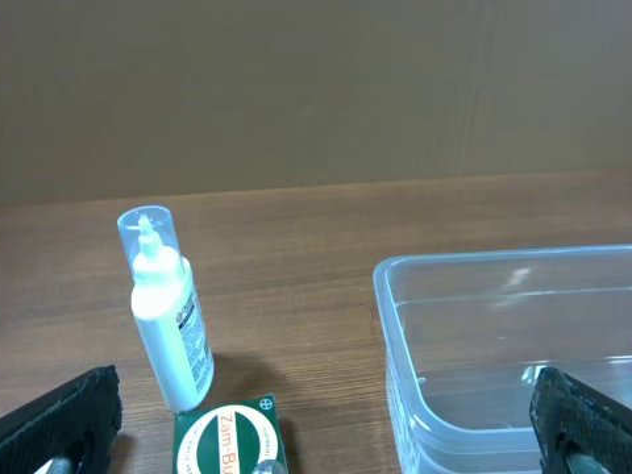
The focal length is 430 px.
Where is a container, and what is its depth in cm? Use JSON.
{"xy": [619, 314], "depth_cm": 30.3}
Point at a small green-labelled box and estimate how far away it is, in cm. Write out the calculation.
Position in the image: (229, 441)
Edges: (175, 434), (279, 434)
Span in the image = 279 − 175 = 104 px
Physical span ≈ 6.1 cm
Distance from the camera = focal length × physical span / span in the image = 430 × 6.1 / 104 = 25.2 cm
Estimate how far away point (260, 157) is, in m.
0.592
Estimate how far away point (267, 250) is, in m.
0.473
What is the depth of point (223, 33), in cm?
50.7
